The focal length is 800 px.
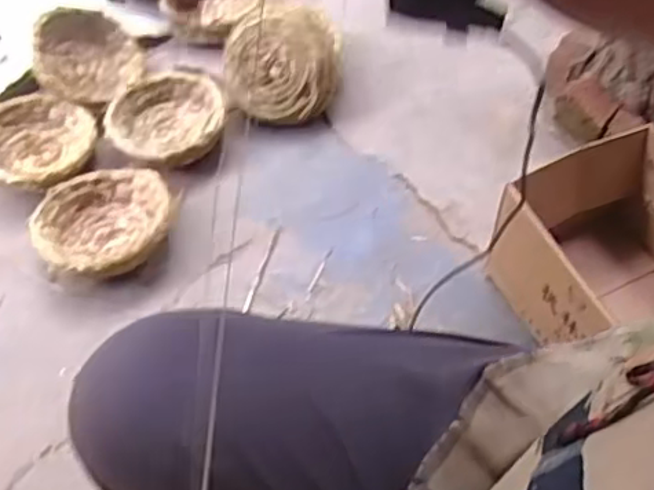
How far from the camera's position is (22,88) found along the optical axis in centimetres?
138.3

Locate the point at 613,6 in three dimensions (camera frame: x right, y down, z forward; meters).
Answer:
(0.167, -0.140, 0.452)

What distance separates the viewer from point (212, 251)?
1.175 meters

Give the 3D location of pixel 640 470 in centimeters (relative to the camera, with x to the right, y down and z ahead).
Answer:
(14.2, 10.2, 35.2)

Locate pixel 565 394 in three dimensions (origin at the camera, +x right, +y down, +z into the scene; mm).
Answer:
(147, 93, 486)

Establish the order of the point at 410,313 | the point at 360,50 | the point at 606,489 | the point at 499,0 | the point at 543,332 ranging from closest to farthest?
the point at 606,489 < the point at 499,0 < the point at 543,332 < the point at 410,313 < the point at 360,50

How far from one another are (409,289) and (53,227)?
500 millimetres

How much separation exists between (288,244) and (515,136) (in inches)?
15.85

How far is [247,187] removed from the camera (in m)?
1.213

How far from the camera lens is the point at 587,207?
3.474 ft

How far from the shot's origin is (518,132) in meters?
1.253

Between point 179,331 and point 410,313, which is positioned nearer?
point 179,331

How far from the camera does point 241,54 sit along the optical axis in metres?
1.235

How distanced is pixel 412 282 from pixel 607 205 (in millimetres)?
294

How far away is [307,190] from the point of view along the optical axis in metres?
1.217

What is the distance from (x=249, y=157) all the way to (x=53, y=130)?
0.318 metres

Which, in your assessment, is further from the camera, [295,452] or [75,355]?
[75,355]

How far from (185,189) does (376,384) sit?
77.9cm

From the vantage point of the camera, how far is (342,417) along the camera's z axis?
1.570ft

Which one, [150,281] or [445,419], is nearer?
[445,419]

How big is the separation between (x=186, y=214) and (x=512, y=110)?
53.6cm

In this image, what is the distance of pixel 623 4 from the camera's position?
1.482 feet

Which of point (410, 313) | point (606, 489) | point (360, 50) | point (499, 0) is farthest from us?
point (360, 50)
